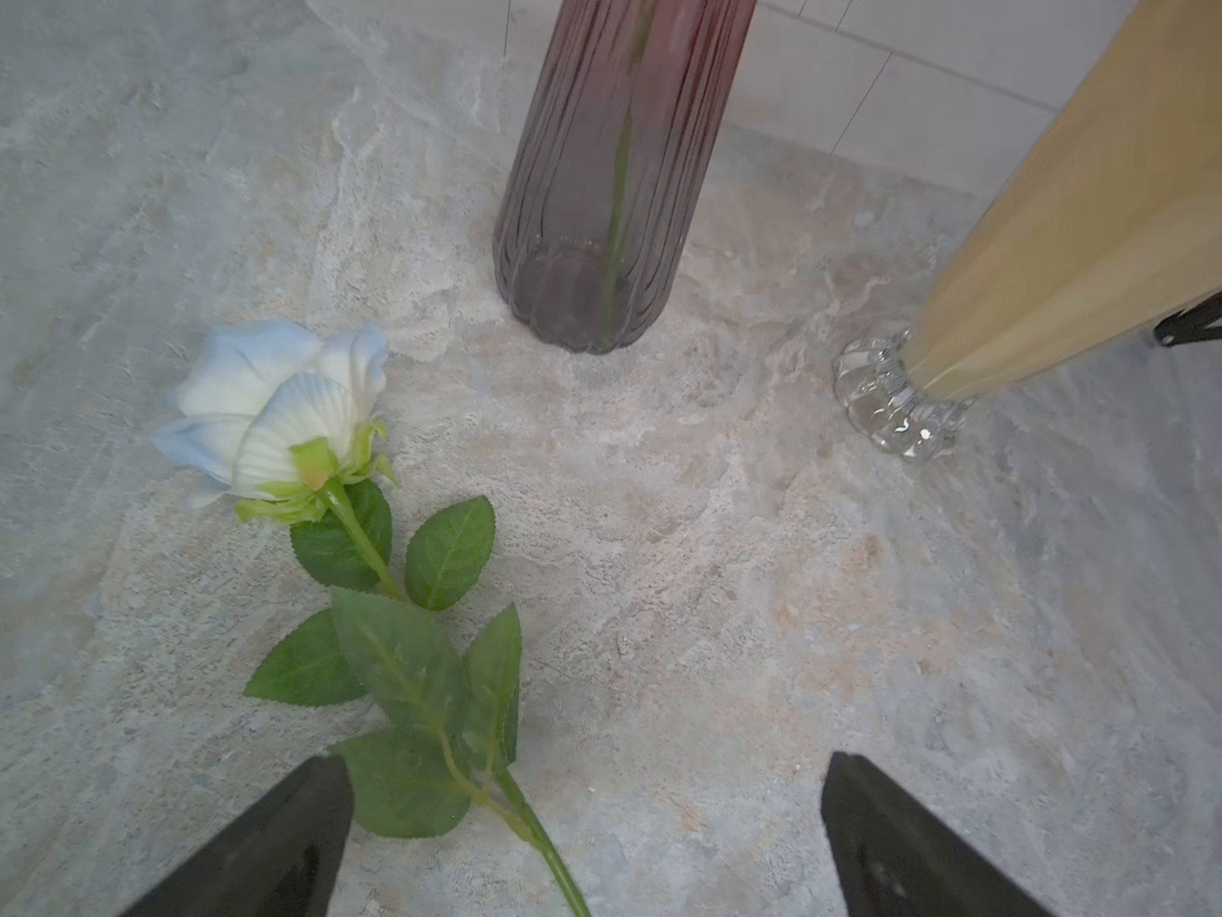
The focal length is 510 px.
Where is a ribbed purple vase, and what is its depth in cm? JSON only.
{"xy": [637, 74], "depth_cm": 19.5}
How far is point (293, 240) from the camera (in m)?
0.28
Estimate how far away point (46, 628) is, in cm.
17.7
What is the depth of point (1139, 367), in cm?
44.4
